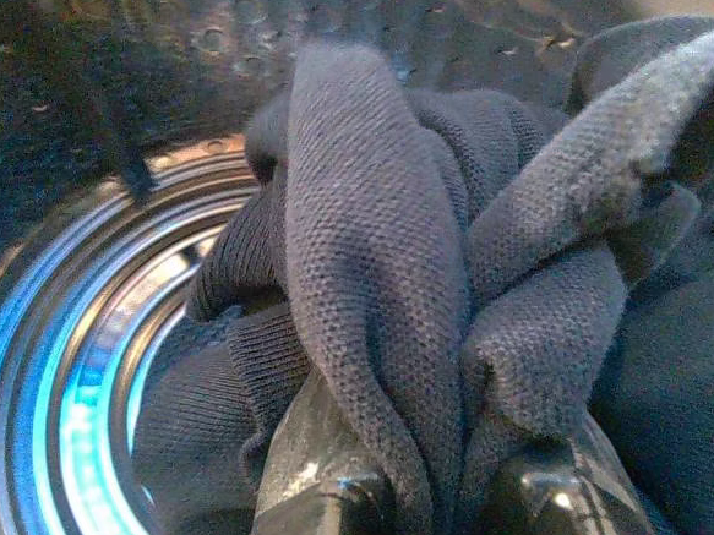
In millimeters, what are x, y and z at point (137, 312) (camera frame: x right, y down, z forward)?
(-232, 48, 533)

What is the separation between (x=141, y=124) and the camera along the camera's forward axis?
52.1 cm

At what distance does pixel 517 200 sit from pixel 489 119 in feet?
0.091

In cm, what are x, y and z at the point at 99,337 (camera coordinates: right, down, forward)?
(-26.6, 7.2, 52.0)

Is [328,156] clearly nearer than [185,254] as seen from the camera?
Yes

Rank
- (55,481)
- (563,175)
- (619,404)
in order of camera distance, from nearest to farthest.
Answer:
(563,175) < (619,404) < (55,481)

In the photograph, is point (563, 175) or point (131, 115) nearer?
point (563, 175)

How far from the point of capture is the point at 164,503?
0.099 metres

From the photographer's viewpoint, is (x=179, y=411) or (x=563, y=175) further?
(x=179, y=411)

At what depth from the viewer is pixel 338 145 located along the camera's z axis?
61 mm

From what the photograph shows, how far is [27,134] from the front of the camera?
452mm

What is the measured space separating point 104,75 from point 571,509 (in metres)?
0.508

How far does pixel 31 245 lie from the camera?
50.6cm

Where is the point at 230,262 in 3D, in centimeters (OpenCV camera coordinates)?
(-2.4, -0.1, 9.5)

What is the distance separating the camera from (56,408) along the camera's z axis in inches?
19.16

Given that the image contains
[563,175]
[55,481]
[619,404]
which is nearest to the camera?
[563,175]

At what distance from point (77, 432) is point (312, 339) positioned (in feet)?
1.707

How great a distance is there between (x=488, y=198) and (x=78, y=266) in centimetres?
55.2

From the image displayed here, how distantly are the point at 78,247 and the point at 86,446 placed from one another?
0.200m

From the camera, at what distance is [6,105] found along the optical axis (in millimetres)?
413

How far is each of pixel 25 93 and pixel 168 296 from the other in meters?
0.226

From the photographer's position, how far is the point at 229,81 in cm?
48.2

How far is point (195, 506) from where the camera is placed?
0.097 metres
